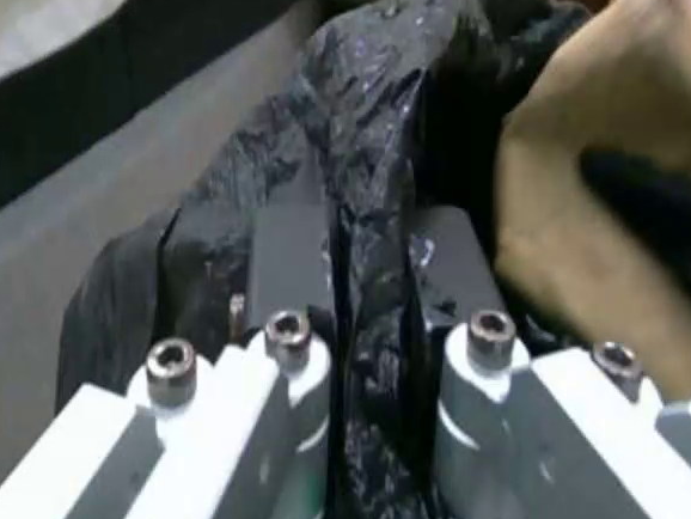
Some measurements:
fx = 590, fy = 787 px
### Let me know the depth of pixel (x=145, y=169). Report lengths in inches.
24.2 inches

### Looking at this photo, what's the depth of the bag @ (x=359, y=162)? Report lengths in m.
0.124 meters

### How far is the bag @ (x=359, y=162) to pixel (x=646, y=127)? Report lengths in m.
0.081 meters

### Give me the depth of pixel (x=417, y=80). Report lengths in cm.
12.9 centimeters

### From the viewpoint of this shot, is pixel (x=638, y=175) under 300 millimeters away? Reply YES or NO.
YES

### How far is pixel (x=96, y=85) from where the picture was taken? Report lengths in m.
0.569 meters

